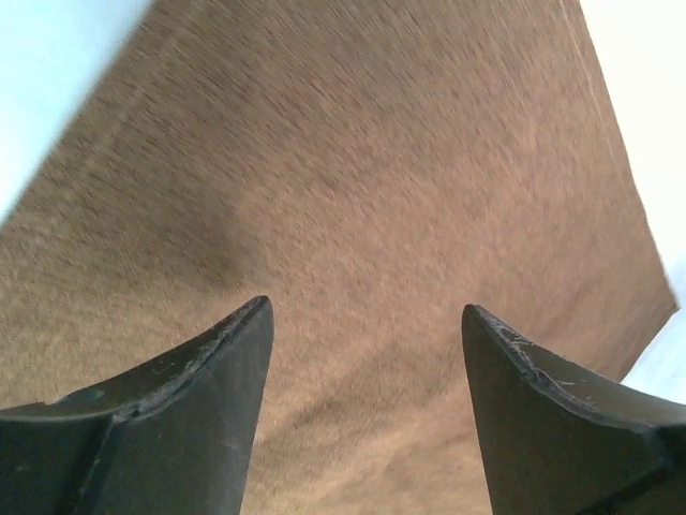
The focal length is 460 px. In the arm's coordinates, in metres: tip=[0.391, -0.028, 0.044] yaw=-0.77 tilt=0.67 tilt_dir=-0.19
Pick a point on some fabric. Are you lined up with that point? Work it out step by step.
Fabric: at (351, 158)
Going straight down, the gripper lands at: (321, 272)
Offset right in the picture ≈ 0.014 m
Offset up in the picture ≈ 0.042 m
Picture right, in the arm's axes = (cos(yaw), sin(yaw)) = (cos(-0.77), sin(-0.77)) = (0.718, -0.696)
Picture up, in the arm's axes = (-sin(yaw), cos(yaw)) = (0.696, 0.718)
Move = offset right * picture right + offset up * picture up = 0.014 * (0.718, -0.696) + 0.042 * (0.696, 0.718) = (0.039, 0.020) m
Goal = tip + move = (0.391, -0.028) + (0.039, 0.020) = (0.430, -0.008) m
Length of the move = sqrt(0.039^2 + 0.020^2) = 0.044 m
Lined up (within 0.02 m)? 0.044 >= 0.02, so no
